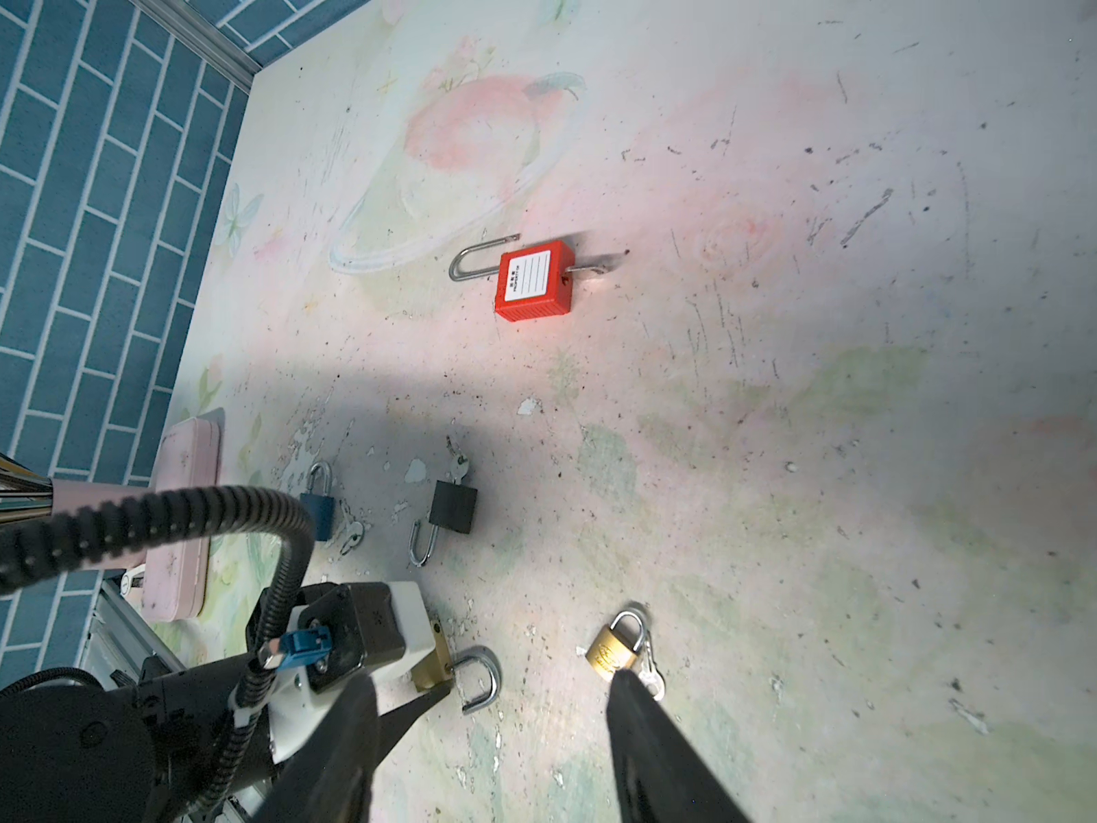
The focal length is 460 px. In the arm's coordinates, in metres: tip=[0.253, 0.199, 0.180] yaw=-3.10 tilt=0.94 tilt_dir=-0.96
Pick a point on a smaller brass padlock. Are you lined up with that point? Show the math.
Smaller brass padlock: at (613, 655)
Going straight down, the gripper lands at: (683, 624)
Gap right in the image ≈ -0.034 m
Gap up in the image ≈ -0.015 m
Image right, in the arm's axes = (cos(yaw), sin(yaw)) = (cos(-3.10), sin(-3.10)) = (-0.999, -0.042)
Image up, in the arm's axes = (-sin(yaw), cos(yaw)) = (0.042, -0.999)
Move = gap right × image right + gap up × image up = -0.034 × (-0.999, -0.042) + (-0.015) × (0.042, -0.999) = (0.033, 0.016) m
New position = tip + move = (0.253, 0.199) + (0.033, 0.016) = (0.286, 0.215) m
Length of the move = √(0.033² + 0.016²) = 0.037 m
Lined up (within 0.02 m)? 0.037 ≥ 0.02, so no
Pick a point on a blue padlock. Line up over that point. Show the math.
Blue padlock: at (325, 507)
Going straight down, the gripper lands at: (683, 624)
Gap right in the image ≈ -0.272 m
Gap up in the image ≈ 0.072 m
Image right, in the arm's axes = (cos(yaw), sin(yaw)) = (cos(-3.10), sin(-3.10)) = (-0.999, -0.042)
Image up, in the arm's axes = (-sin(yaw), cos(yaw)) = (0.042, -0.999)
Move = gap right × image right + gap up × image up = -0.272 × (-0.999, -0.042) + 0.072 × (0.042, -0.999) = (0.275, -0.061) m
New position = tip + move = (0.253, 0.199) + (0.275, -0.061) = (0.528, 0.138) m
Length of the move = √(0.275² + (-0.061)²) = 0.282 m
Lined up before moving (within 0.02 m)? 0.282 ≥ 0.02, so no
